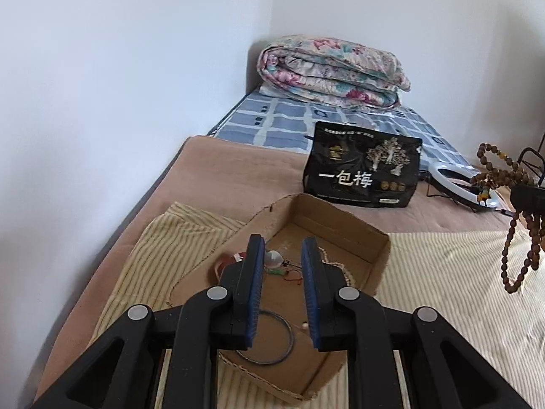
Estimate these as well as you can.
Operator: Of two statements, 'the open cardboard box @ x=379, y=249 is left of the centre' and 'the open cardboard box @ x=379, y=249 is right of the centre', which is false, the first or the second?
Robot: the first
Operator: Which edge of the photo, left or right, is the open cardboard box @ x=379, y=249 farther from?
Robot: left
